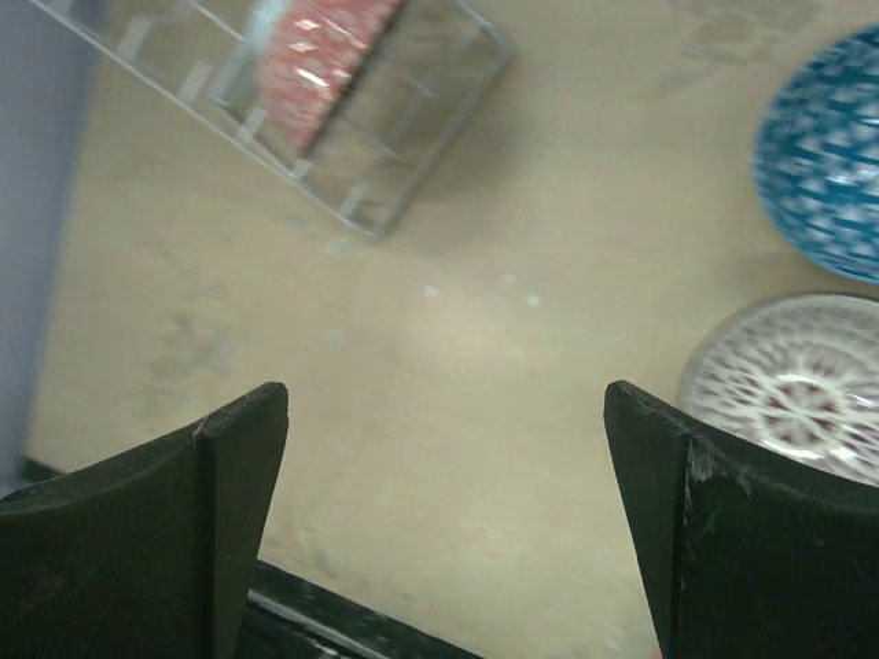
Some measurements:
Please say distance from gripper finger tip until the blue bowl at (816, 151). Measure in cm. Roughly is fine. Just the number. 24
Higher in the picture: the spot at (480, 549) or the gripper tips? the gripper tips
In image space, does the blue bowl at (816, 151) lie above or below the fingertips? above
